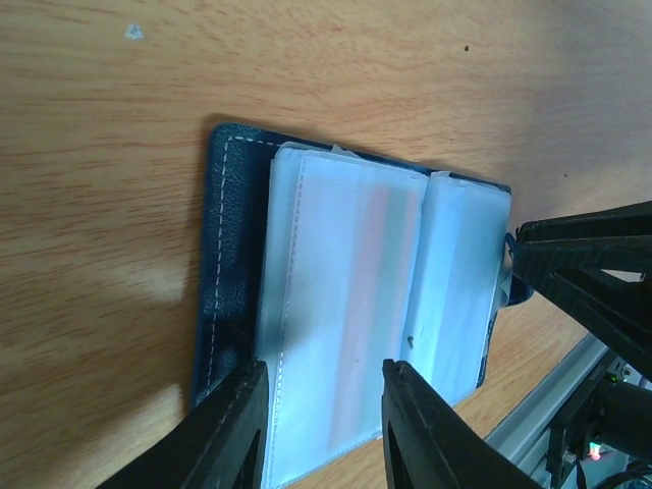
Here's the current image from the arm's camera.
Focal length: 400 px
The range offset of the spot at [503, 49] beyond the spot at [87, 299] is 9.4 centimetres.
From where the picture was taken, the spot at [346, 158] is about 10.8 centimetres away.
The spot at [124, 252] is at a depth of 8.6 centimetres.
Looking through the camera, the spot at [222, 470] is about 6.6 centimetres away.
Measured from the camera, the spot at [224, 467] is 6.7 centimetres away.
